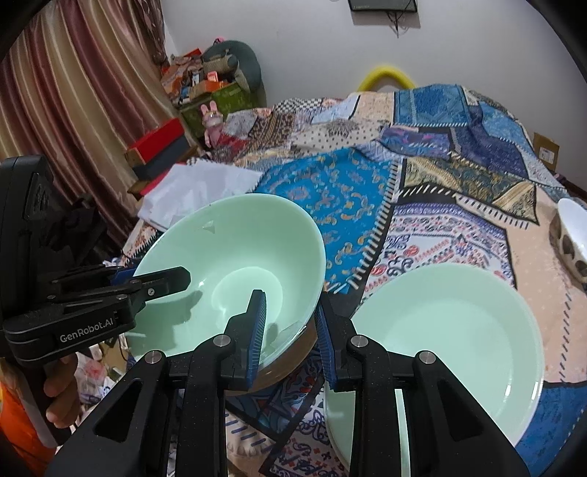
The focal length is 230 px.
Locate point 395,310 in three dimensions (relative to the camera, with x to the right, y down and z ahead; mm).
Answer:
(85, 53, 159)

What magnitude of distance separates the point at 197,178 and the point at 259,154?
0.231 meters

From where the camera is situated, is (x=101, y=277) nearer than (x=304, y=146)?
Yes

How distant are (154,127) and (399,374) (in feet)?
5.964

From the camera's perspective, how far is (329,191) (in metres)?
0.316

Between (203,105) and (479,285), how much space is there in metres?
1.134

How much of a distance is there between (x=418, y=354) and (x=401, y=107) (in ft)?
2.550

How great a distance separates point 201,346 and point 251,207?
123mm

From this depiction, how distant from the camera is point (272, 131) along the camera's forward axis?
892 millimetres

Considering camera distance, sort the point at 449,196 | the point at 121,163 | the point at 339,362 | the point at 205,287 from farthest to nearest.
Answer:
1. the point at 121,163
2. the point at 449,196
3. the point at 205,287
4. the point at 339,362

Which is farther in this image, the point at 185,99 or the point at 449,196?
the point at 185,99

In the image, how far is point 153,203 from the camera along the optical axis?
0.657 m

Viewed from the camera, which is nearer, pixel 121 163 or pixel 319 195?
pixel 319 195

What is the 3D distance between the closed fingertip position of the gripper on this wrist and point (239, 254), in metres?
0.078

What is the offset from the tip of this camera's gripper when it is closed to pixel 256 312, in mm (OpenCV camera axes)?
(-15, -6, -32)

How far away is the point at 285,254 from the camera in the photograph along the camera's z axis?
163mm

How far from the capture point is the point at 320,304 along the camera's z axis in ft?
0.344

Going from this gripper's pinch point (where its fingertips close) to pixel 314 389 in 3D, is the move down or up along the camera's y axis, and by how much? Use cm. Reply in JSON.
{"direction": "down", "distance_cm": 8.1}

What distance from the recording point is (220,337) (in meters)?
0.078

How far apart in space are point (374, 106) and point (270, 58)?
1.132 metres

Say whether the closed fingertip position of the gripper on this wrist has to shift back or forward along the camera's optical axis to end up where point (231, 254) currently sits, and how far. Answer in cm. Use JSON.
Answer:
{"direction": "forward", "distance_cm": 6.1}

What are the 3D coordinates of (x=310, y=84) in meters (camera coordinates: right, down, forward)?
(0.167, -1.123, 1.305)

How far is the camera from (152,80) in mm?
1104

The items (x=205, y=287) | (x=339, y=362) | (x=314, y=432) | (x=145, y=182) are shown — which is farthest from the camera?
(x=145, y=182)

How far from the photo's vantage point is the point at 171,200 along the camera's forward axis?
0.660 metres

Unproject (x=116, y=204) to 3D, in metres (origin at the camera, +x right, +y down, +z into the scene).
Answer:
(-1.168, -0.267, 1.216)

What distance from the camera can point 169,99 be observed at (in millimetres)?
1262
